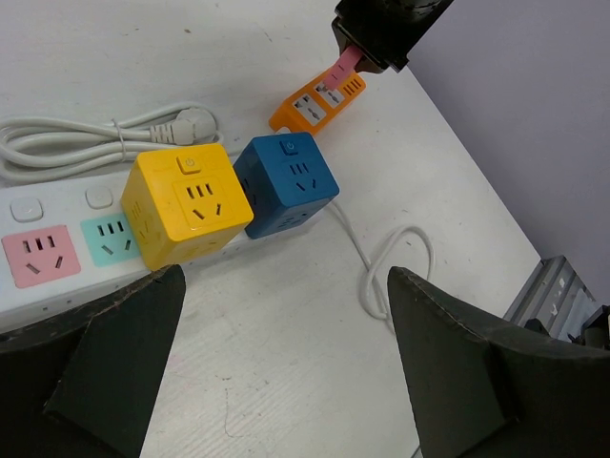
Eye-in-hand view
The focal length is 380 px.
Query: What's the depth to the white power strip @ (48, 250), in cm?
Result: About 22.6 cm.
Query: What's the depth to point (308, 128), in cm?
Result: About 39.4 cm.
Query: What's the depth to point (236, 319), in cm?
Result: About 30.3 cm.
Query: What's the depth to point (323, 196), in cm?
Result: About 28.3 cm.
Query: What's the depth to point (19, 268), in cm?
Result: About 21.5 cm.
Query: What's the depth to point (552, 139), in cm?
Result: About 58.7 cm.
